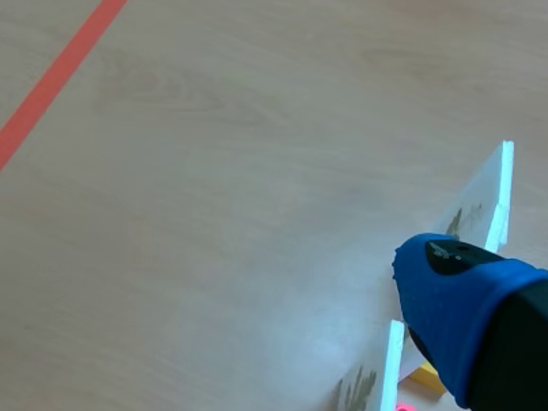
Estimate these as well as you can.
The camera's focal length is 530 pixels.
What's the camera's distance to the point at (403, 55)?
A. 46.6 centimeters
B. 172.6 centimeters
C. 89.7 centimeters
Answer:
A
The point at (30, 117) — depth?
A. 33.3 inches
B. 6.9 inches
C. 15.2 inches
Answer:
C
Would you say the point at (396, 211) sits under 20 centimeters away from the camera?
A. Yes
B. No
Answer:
B
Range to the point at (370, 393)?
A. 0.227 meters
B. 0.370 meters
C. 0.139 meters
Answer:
A
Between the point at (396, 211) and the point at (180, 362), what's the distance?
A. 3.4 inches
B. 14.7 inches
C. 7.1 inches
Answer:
C
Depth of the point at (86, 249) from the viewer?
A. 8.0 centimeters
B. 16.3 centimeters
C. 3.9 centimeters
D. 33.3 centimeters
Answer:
D
